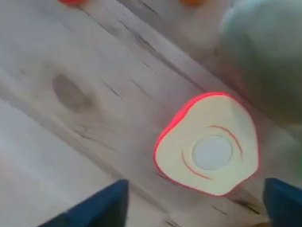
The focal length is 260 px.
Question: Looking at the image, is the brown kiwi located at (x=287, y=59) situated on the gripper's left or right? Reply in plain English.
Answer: Measured against the claw, the brown kiwi located at (x=287, y=59) lies right.

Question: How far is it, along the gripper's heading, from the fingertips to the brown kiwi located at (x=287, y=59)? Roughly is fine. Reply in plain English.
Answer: For the fingertips to be even with the brown kiwi located at (x=287, y=59), the arm must advance 0.02 m.

